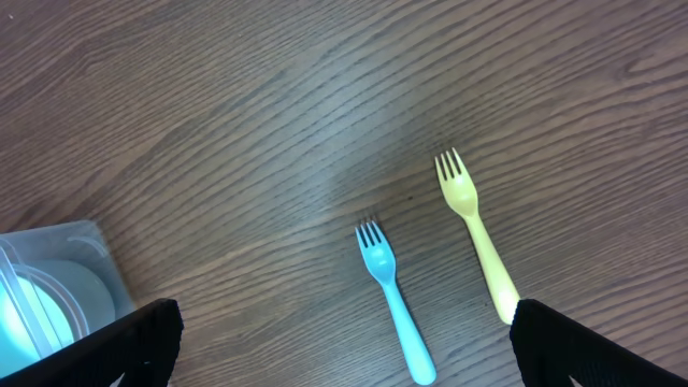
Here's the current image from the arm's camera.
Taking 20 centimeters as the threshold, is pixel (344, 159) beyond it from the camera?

yes

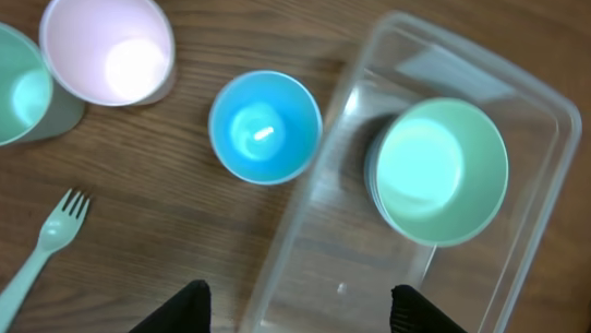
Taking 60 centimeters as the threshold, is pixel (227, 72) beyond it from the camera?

no

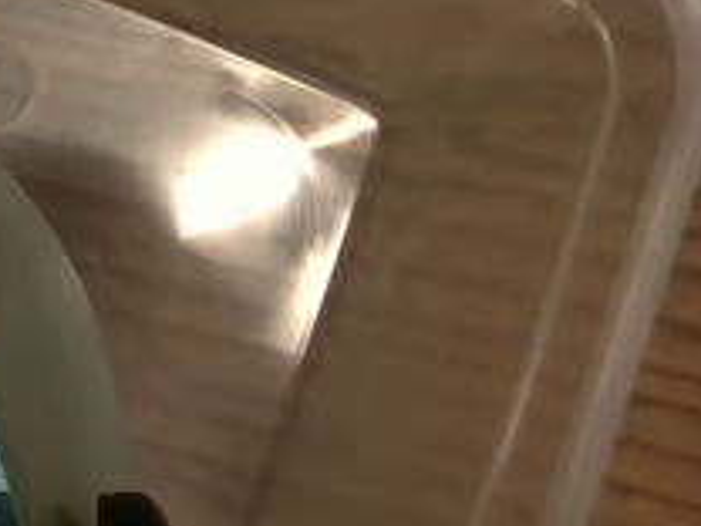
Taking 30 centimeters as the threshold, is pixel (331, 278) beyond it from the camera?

no

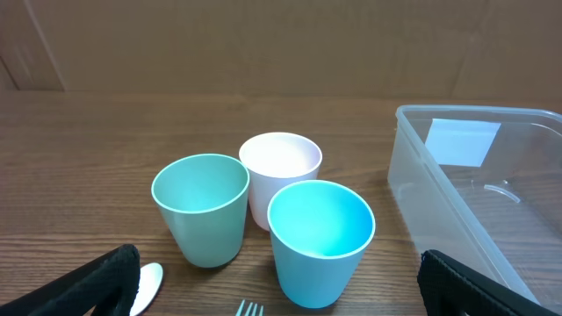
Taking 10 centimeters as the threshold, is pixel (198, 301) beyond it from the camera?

yes

